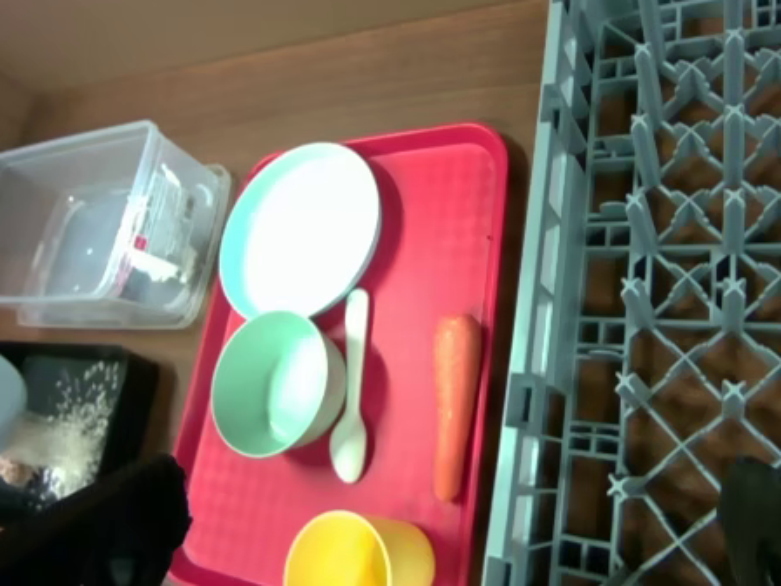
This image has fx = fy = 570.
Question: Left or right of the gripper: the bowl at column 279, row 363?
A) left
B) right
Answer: A)

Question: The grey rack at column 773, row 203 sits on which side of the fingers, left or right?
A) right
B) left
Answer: A)

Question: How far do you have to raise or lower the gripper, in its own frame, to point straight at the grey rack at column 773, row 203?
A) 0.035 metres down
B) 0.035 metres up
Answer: A)

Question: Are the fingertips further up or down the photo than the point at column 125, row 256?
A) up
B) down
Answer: B)

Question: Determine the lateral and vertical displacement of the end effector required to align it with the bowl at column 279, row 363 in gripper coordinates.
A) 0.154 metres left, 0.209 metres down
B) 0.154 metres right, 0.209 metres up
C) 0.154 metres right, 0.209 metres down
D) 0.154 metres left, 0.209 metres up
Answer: A)

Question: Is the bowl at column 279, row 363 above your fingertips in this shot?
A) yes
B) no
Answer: A)

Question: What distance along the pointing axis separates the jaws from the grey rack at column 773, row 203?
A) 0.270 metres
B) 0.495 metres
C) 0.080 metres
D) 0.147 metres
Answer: A)

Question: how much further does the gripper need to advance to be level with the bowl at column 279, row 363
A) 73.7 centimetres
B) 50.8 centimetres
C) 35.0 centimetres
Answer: C)

